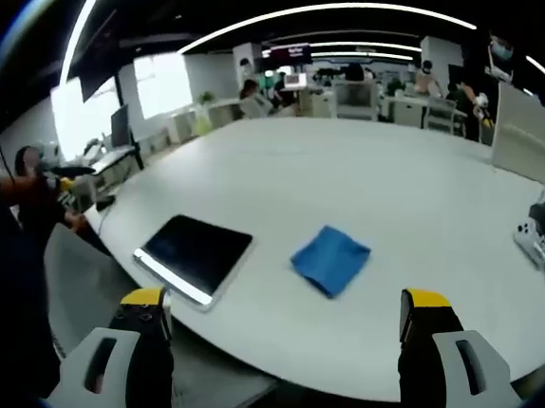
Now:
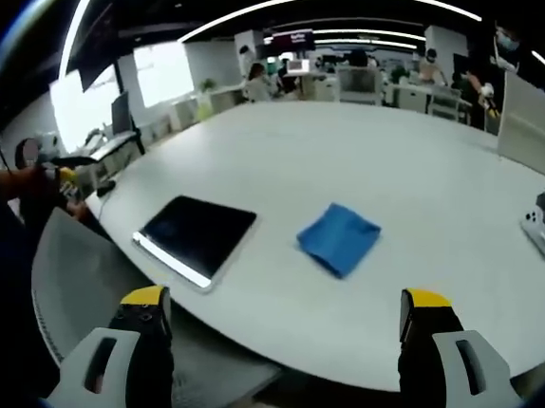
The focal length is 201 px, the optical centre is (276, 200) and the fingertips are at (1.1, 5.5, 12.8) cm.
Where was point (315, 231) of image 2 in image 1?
[309, 253]
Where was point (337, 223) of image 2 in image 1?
[330, 245]
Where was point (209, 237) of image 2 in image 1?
[207, 257]
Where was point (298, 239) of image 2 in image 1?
[292, 261]
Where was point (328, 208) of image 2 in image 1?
[321, 230]
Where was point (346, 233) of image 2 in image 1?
[338, 255]
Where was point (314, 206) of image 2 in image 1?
[308, 226]
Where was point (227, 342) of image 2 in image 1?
[226, 357]
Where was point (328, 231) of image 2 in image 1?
[322, 253]
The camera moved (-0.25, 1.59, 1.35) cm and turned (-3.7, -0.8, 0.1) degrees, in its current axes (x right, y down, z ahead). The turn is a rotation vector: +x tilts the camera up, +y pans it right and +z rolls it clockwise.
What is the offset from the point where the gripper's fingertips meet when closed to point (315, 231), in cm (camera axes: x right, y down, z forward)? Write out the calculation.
Same point in image 1: (309, 253)
Lens distortion: small
With the camera's turn undone = (309, 253) rotated by (3.7, 0.8, -0.1) degrees = (311, 239)
Parallax in y = 239 - 231 = 8 px, too small to triangulate
Depth by eye ~ 28.2 cm
Right of the camera ~ 5.7 cm
Down from the camera ~ 4.4 cm
From the fingertips = (right, down, depth) - fingertips = (5.7, 4.4, 28.2) - (1.1, 5.5, 12.8) = (4.6, -1.1, 15.4) cm
Between the fingers? no
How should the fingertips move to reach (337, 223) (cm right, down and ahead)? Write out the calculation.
Same point in image 1: (330, 245)
Lens distortion: small
With the camera's turn undone = (330, 245) rotated by (3.7, 0.8, -0.1) degrees = (332, 232)
Parallax in y = 232 - 223 = 9 px, too small to triangulate
Depth by eye ~ 28.1 cm
Right of the camera ~ 8.9 cm
Down from the camera ~ 3.4 cm
From the fingertips = (right, down, depth) - fingertips = (8.9, 3.4, 28.1) - (1.1, 5.5, 12.8) = (7.8, -2.1, 15.3) cm
Between the fingers? no
